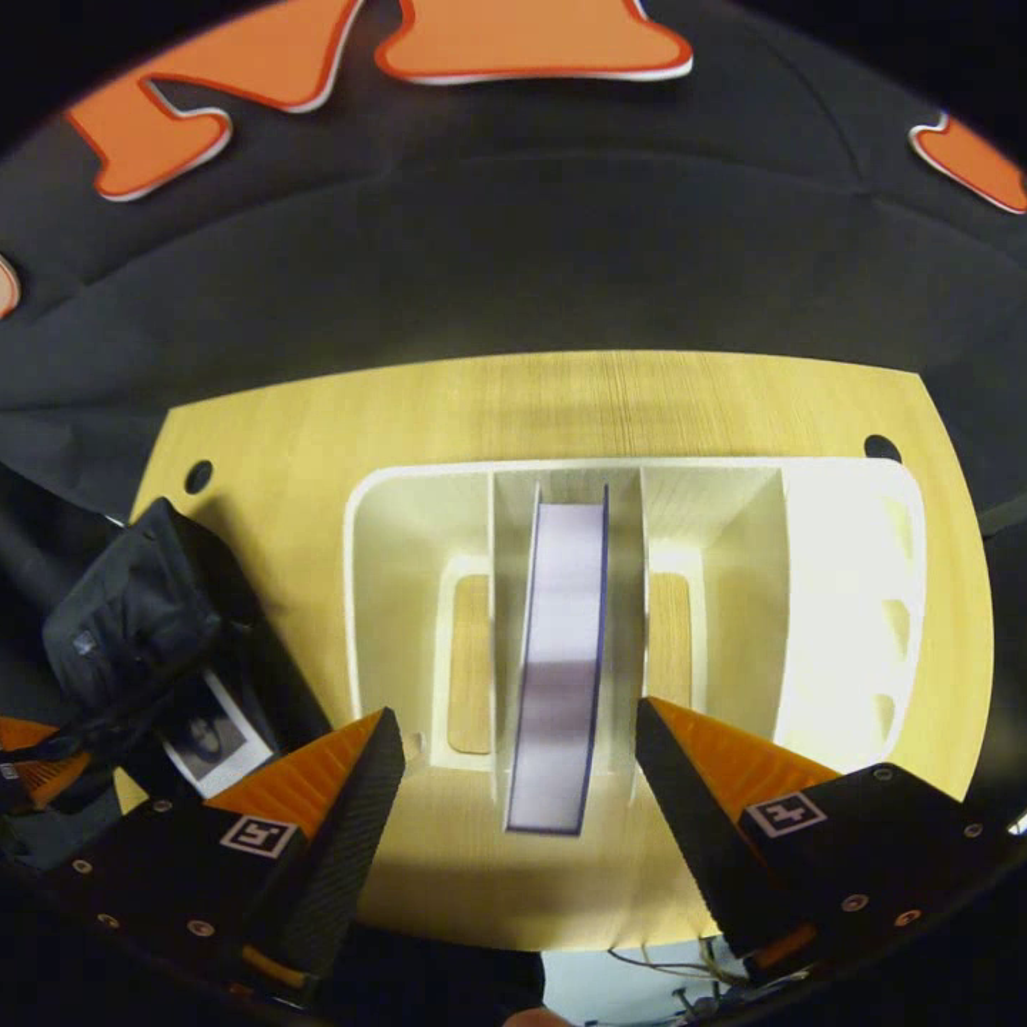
Query: How wide is the book where the fingers would close on it?
Result: Approximately 3.1 cm.
